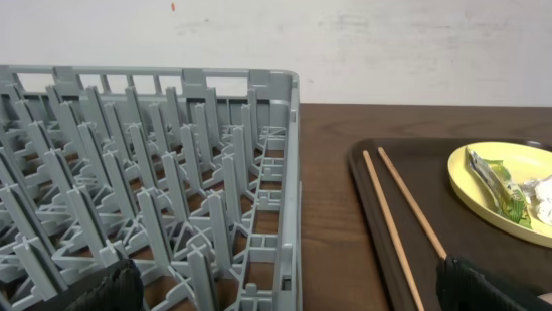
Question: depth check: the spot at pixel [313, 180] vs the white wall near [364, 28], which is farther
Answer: white wall near [364, 28]

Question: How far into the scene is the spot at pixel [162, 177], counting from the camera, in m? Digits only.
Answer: 0.40

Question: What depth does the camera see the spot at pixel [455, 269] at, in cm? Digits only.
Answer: 8

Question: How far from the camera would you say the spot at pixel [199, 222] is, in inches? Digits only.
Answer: 13

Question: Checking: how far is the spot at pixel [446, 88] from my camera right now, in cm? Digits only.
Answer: 58

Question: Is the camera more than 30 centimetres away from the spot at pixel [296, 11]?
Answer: yep

